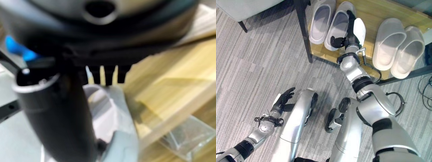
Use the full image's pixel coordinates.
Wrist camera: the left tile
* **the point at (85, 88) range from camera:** 15.8 cm.
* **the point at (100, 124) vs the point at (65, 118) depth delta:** 11.0 cm.
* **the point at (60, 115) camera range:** 5.8 cm.
